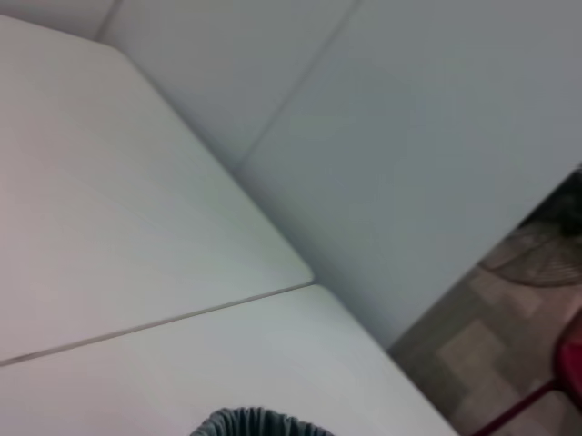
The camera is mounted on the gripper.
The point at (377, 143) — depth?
0.802 meters.
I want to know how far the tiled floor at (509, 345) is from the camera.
2.796 meters.
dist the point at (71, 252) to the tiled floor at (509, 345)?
2.689 meters.
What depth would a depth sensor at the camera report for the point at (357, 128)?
0.816 meters.
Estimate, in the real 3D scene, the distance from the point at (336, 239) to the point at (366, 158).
0.131 meters.
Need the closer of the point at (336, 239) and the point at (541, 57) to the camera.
The point at (541, 57).
